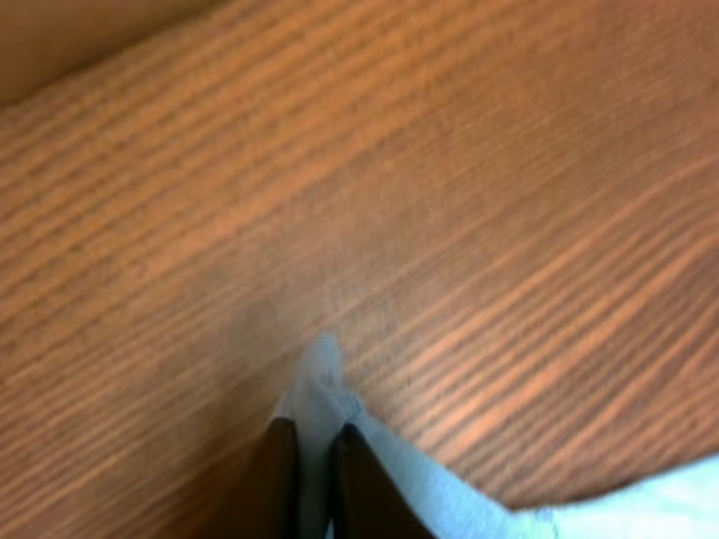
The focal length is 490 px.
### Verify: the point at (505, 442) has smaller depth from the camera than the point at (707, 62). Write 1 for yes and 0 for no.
1

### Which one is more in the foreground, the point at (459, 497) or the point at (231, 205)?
The point at (459, 497) sits closer.

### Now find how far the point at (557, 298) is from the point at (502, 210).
It comes to 2.9 centimeters.

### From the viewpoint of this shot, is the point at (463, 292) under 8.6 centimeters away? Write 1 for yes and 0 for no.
0

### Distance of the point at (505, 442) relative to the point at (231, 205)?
9.8 centimeters or so.

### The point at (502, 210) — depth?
Estimated at 14.6 centimeters.

